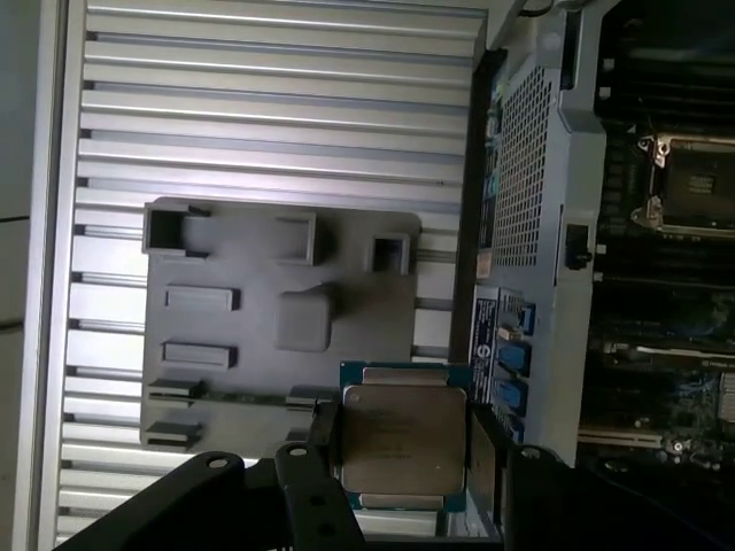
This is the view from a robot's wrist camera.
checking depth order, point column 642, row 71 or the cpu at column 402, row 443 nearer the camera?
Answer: The cpu at column 402, row 443
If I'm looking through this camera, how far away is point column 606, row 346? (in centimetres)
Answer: 29.1 cm
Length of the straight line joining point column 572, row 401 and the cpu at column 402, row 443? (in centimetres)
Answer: 9.0 cm
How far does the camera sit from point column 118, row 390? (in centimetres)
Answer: 37.9 cm
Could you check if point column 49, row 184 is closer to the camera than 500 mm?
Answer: Yes
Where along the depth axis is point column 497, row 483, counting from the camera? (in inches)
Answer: 4.6 in
